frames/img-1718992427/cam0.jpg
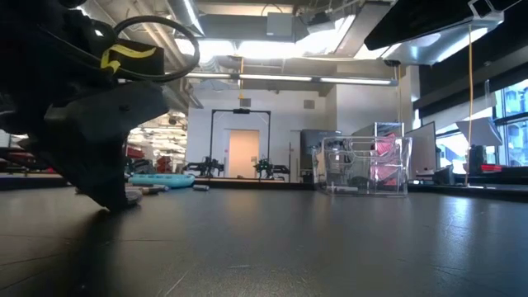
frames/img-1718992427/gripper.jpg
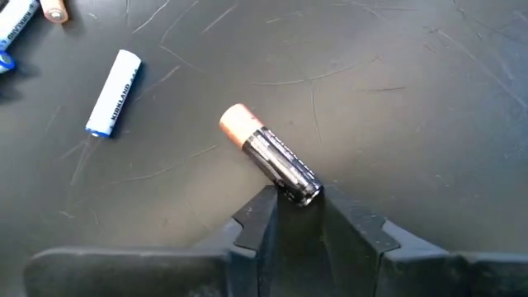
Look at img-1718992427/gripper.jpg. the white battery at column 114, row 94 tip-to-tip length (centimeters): 4.3
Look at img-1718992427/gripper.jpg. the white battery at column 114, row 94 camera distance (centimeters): 12.2
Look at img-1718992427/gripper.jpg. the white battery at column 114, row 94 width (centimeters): 1.1
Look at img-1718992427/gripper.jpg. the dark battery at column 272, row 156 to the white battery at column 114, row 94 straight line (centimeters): 8.0
